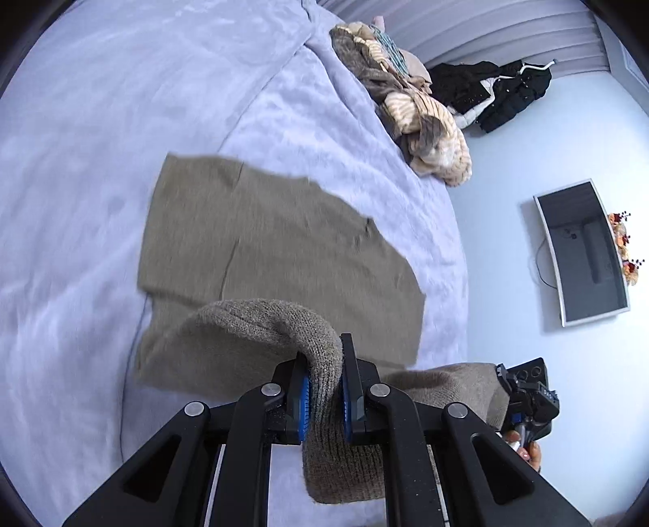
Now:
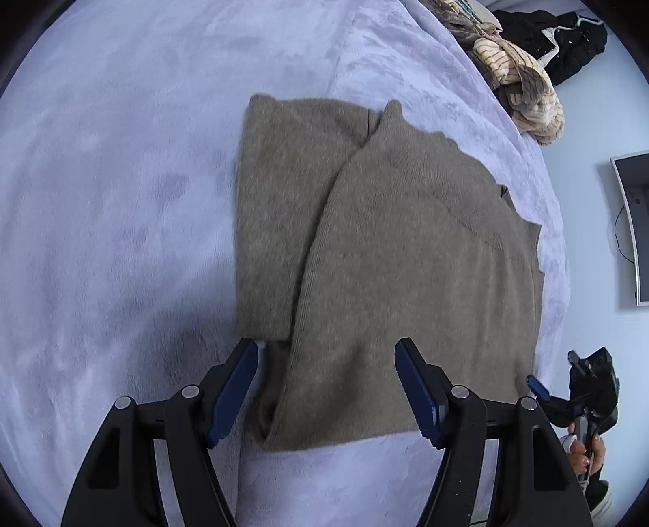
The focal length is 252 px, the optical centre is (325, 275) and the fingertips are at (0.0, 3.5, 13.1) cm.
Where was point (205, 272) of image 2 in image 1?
[125, 252]
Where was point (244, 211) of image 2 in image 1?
[149, 222]
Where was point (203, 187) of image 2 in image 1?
[132, 207]
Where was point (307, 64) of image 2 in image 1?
[210, 128]
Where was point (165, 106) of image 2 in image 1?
[121, 151]
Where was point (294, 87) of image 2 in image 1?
[198, 145]
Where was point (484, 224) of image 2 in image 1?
[343, 249]
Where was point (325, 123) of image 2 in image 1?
[211, 172]
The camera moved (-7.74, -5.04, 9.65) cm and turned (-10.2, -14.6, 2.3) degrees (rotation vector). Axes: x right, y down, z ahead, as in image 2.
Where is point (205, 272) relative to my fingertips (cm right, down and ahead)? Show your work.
Same point in image 1: (125, 252)
Lens distortion: noticeable, but triangulation still works here
Corrected for the turn = (125, 252) rotated by (10.2, 14.6, -2.3) degrees = (209, 218)
Parallax in y = 218 − 272 = -54 px
Pixels from centre = 218 − 275 = -57 px
Depth = (focal length × move down − pixels from centre × move ahead) ÷ parallax = (252 × (-5.04) − (-57) × 9.65) ÷ (-54) = (-1270.08 − (-550.05)) ÷ (-54) = -720.03 ÷ (-54) = 13.3 cm
Right of the camera ≈ -6.9 cm
Down from the camera ≈ -0.2 cm
Offset = (right, down, depth) − fingertips = (-6.9, -0.2, 13.3) − (0.0, 3.5, 13.1) = (-6.9, -3.7, 0.2) cm
Between the fingers? no
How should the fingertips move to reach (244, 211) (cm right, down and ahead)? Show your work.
Same point in image 1: (149, 222)
Lens distortion: too large to triangulate
Depth ≈ 13.2 cm
Right of the camera ≈ -4.5 cm
Down from the camera ≈ -3.5 cm
Offset = (right, down, depth) − fingertips = (-4.5, -3.5, 13.2) − (0.0, 3.5, 13.1) = (-4.5, -7.0, 0.1) cm
Between the fingers? no
